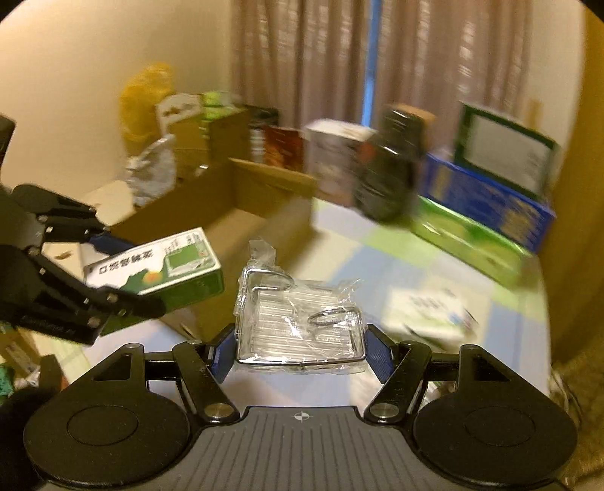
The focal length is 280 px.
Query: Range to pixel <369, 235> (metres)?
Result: around 0.598 metres
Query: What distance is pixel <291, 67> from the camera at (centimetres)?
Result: around 141.1 centimetres
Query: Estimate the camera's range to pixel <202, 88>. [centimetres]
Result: around 167.0 centimetres
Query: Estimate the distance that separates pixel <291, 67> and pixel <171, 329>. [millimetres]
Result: around 1635 millimetres
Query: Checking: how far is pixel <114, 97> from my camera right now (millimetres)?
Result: around 1179 millimetres
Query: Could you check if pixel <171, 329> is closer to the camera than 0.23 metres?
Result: no
